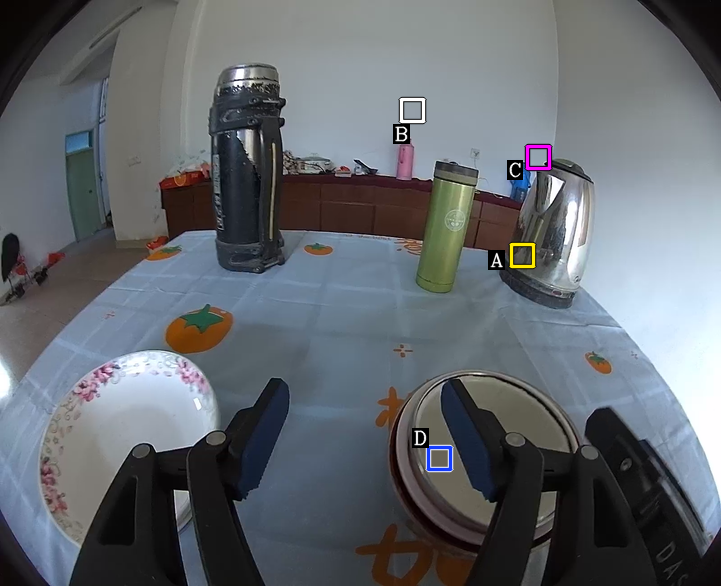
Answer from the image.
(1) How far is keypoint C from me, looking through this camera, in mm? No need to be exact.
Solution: 1887 mm
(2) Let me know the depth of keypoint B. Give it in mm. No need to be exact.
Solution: 1843 mm
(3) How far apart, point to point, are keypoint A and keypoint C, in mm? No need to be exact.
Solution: 2385 mm
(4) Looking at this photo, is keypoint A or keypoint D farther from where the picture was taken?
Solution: keypoint A
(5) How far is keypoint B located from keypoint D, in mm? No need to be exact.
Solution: 2479 mm
